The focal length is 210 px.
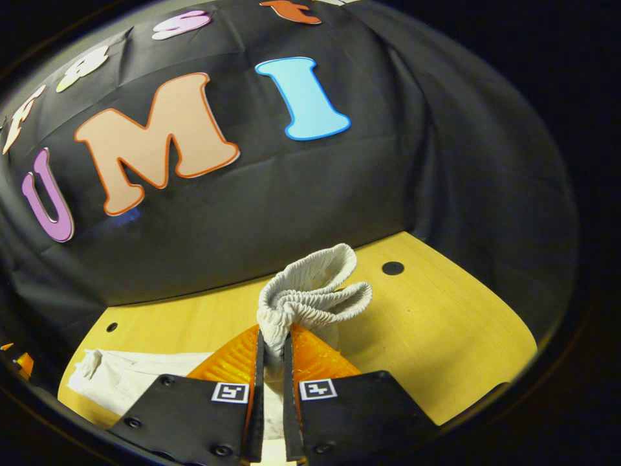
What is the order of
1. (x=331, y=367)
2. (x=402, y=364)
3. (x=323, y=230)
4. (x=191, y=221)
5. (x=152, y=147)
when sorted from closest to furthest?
(x=331, y=367) < (x=402, y=364) < (x=152, y=147) < (x=191, y=221) < (x=323, y=230)

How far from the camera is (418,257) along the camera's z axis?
450 millimetres

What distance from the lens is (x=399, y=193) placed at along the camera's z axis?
1.686ft

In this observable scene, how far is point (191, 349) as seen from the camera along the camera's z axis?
28.4cm

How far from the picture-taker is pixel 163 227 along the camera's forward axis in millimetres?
360

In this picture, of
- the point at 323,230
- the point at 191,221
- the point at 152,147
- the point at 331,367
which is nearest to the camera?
the point at 331,367

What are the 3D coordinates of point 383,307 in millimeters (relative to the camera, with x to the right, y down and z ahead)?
(134, 144, 331)

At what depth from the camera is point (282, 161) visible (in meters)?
0.375

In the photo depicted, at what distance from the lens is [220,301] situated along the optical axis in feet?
1.408

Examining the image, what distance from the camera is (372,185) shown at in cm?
46.8

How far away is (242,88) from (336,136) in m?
0.217

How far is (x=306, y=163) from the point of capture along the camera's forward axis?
39.2 cm

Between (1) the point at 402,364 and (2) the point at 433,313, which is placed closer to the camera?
(1) the point at 402,364

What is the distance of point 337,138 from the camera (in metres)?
0.389

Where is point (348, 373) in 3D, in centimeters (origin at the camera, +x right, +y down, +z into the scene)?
(2.2, 7.2, 7.4)

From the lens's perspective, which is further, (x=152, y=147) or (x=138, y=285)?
(x=138, y=285)

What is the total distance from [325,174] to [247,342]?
1.264ft

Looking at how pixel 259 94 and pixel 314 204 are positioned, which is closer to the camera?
pixel 259 94

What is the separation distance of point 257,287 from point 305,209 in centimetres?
23.6

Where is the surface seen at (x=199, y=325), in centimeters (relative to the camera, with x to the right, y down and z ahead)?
(-22.6, 22.4, 35.1)

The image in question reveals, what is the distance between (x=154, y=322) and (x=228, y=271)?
9.96 inches

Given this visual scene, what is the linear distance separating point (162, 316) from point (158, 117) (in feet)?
1.722

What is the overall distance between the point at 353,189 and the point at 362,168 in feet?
0.192
